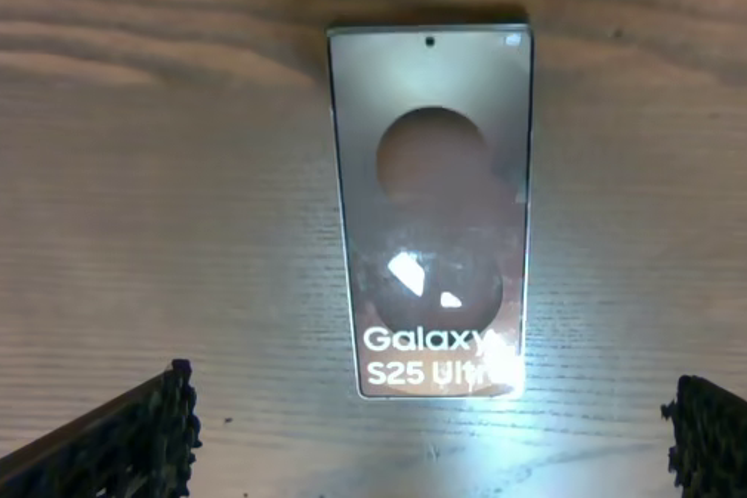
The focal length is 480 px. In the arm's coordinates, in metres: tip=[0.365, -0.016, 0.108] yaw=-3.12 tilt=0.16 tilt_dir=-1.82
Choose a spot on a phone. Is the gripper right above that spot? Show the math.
Phone: pixel (431, 210)
Spot straight below the gripper: (433, 233)
Gap right in the image: about -0.001 m
Gap up in the image: about 0.009 m
Image right, in the arm's axes = (cos(yaw), sin(yaw)) = (cos(-3.12), sin(-3.12)) = (-1.000, -0.022)
Image up, in the arm's axes = (-sin(yaw), cos(yaw)) = (0.022, -1.000)
Move = gap right * image right + gap up * image up = -0.001 * (-1.000, -0.022) + 0.009 * (0.022, -1.000) = (0.001, -0.009) m
New position = tip + move = (0.365, -0.016) + (0.001, -0.009) = (0.366, -0.025) m
Distance to move = sqrt(0.001^2 + (-0.009)^2) = 0.009 m
Lined up (within 0.02 m)? 0.009 < 0.02, so yes
